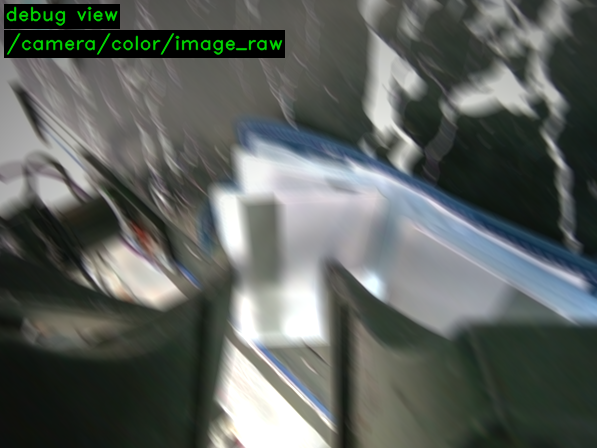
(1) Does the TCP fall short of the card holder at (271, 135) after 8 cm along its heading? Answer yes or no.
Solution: no
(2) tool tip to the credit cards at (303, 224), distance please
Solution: approx. 2.7 cm
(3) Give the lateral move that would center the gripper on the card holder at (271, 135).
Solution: left: 0.3 cm
